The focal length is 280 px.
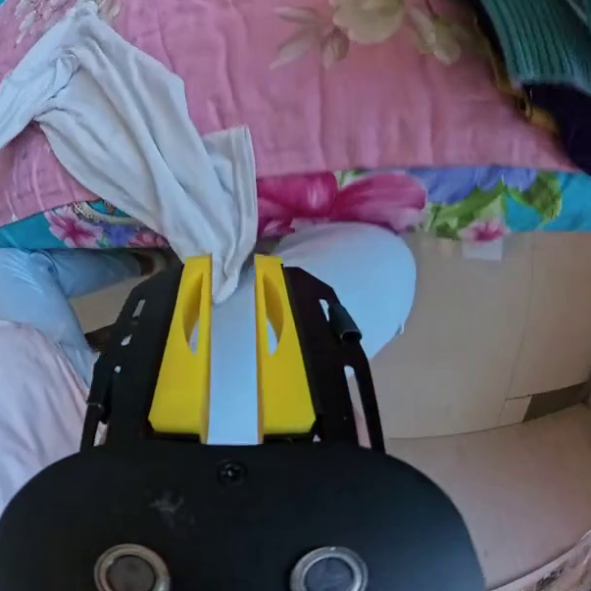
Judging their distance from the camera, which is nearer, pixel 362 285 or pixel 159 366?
pixel 159 366

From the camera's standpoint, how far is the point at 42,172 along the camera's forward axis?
237 millimetres

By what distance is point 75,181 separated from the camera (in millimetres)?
239

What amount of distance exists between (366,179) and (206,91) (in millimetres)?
161

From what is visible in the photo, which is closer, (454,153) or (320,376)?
(320,376)

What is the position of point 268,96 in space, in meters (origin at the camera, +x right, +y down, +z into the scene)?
(-0.015, -0.161, 0.187)

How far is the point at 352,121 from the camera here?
189mm

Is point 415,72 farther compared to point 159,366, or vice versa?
point 415,72

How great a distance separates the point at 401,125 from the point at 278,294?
0.181 metres

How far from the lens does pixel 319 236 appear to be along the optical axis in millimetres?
254

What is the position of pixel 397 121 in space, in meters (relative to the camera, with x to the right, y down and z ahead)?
(0.087, -0.130, 0.184)

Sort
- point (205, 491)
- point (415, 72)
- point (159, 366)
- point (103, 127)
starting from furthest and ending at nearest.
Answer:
point (103, 127)
point (415, 72)
point (159, 366)
point (205, 491)

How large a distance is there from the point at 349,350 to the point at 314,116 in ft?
0.619

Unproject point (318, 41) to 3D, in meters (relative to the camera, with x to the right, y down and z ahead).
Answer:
(0.032, -0.203, 0.167)

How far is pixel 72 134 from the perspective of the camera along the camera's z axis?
0.691 feet

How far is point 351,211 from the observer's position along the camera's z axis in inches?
9.60

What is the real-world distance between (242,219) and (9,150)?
0.443 meters

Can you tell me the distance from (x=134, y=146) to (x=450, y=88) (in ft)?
0.966

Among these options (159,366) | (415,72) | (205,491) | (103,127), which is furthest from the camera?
(103,127)

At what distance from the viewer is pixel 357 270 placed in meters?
0.222

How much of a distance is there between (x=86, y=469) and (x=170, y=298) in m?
0.060

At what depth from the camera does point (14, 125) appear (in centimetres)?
17.5

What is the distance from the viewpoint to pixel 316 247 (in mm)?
240
